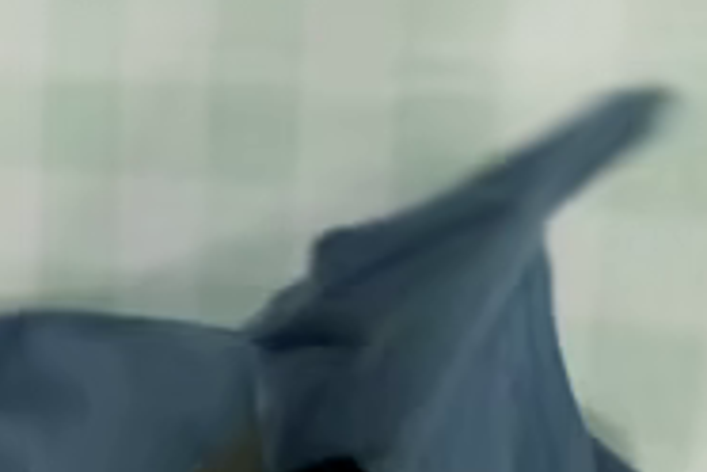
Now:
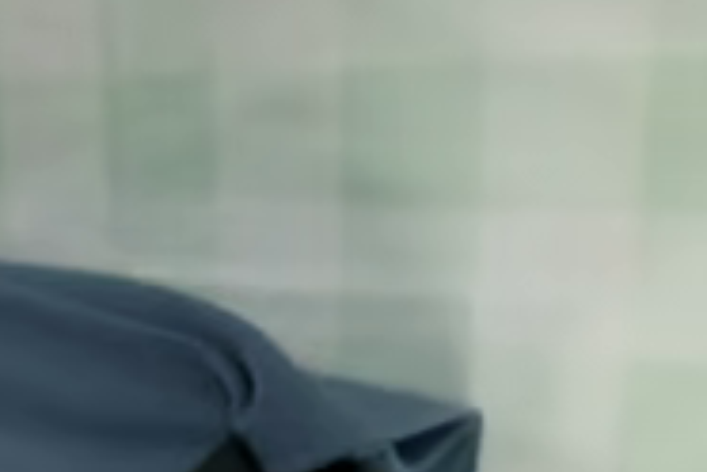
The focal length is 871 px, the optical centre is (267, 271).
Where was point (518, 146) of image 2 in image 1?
out of view
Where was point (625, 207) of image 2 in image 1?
out of view
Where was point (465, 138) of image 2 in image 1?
out of view
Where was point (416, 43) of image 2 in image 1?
out of view
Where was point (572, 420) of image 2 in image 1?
out of view
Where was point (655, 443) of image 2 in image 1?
out of view
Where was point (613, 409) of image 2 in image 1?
out of view
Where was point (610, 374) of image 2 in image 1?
out of view
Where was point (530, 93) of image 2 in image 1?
out of view
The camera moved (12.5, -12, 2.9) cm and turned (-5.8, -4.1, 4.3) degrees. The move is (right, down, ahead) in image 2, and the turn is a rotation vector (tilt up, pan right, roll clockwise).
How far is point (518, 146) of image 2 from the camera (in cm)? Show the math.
Match in image 1: out of view, so can't triangulate
Depth by eye ≈ 24.1 cm
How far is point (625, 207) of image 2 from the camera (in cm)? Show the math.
Match in image 1: out of view, so can't triangulate
Depth by eye ≈ 23.5 cm
